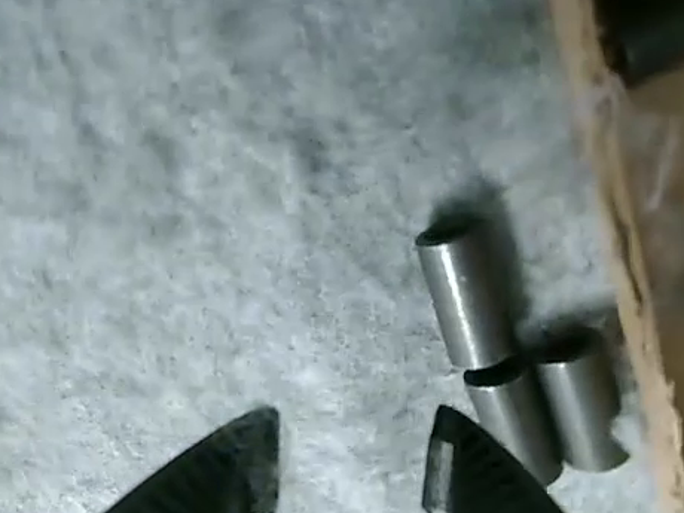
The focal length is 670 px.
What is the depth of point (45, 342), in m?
0.20
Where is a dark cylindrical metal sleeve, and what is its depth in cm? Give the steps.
Pixel: (452, 255)
Edge pixels: (446, 226), (485, 368)
Size in the image = √((485 - 446)² + (368 - 226)²) = 147 px
Actual size ≈ 3.8 cm
Depth = focal length × actual size / size in the image = 670 × 3.8 / 147 = 17.3 cm
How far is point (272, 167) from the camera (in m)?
0.17
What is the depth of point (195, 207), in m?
0.18
